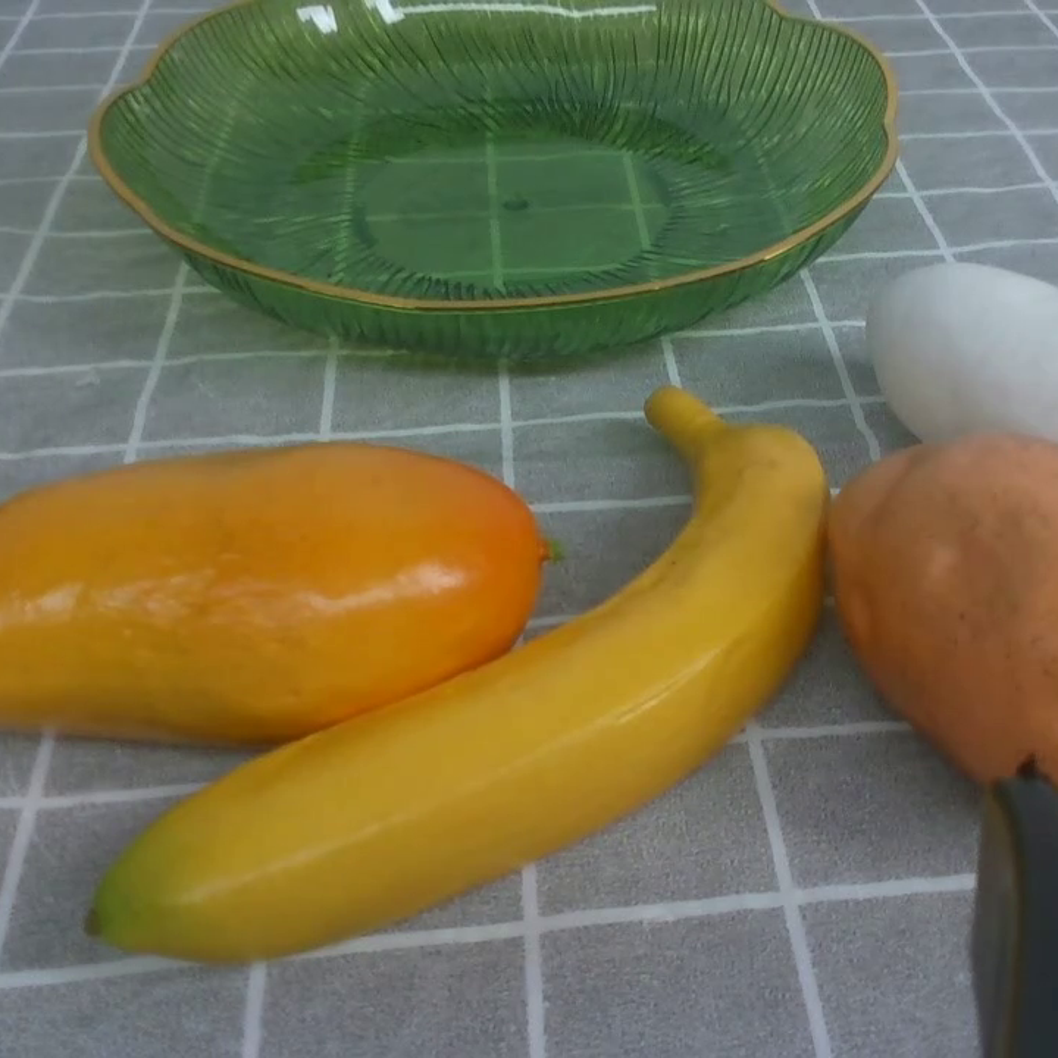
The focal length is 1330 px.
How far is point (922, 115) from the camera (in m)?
0.509
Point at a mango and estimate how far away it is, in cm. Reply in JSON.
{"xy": [218, 588], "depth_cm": 23.9}
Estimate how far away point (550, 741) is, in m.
0.237
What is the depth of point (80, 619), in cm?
24.1
